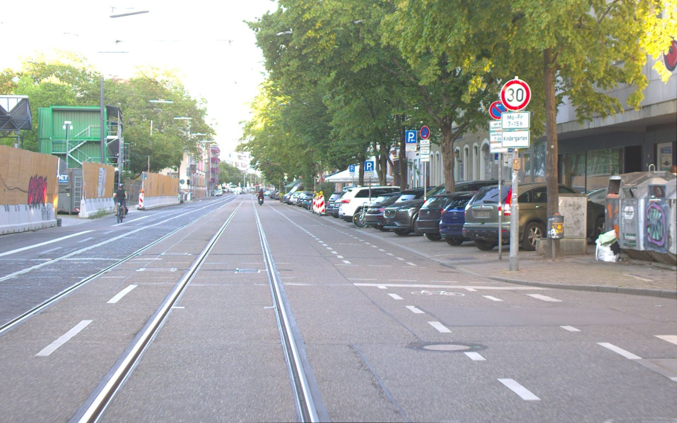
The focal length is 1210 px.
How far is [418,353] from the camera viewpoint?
1124cm

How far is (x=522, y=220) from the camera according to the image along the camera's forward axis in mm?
28947

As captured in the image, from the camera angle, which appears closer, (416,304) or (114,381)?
(114,381)

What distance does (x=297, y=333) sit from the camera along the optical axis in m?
12.9

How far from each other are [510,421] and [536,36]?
56.7ft

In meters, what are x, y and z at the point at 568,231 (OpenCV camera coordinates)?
(4.67, 0.49, 24.35)

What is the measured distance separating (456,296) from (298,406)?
30.4 ft

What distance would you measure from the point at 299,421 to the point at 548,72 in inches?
765

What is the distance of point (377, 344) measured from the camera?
11990 mm

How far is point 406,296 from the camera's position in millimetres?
17104

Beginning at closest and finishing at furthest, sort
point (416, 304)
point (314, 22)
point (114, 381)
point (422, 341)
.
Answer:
point (114, 381)
point (422, 341)
point (416, 304)
point (314, 22)

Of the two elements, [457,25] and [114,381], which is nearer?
[114,381]

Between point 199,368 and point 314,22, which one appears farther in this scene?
point 314,22

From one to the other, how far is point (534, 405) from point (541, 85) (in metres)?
18.2

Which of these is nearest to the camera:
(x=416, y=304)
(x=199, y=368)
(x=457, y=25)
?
(x=199, y=368)

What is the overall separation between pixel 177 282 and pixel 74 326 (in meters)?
6.30

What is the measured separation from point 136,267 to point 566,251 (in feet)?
28.6

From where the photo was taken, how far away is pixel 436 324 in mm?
13488

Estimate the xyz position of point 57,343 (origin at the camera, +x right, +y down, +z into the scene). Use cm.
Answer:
(-273, 132, 1183)

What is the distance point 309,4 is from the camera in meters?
34.7

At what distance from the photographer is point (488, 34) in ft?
88.4

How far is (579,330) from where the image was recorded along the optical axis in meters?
13.0

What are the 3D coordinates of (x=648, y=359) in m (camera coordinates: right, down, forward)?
(2.78, 1.35, 10.77)
